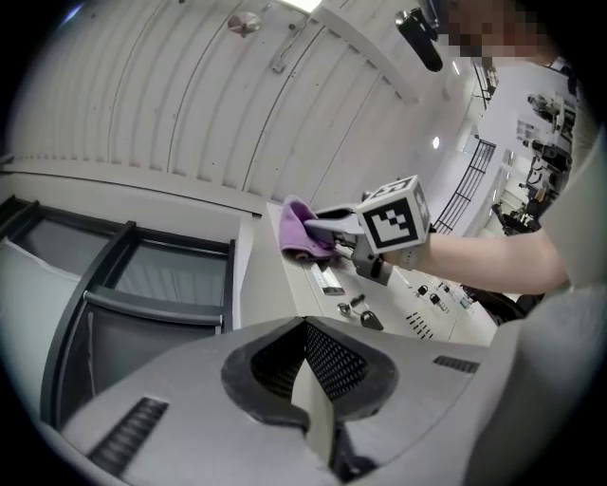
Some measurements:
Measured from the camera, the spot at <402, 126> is 1246 mm away.
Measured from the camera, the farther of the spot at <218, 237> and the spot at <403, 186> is the spot at <218, 237>.
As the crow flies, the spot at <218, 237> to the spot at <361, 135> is 1763 mm.
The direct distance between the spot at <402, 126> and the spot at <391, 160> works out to 467 mm.
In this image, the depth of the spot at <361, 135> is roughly 1253 mm.
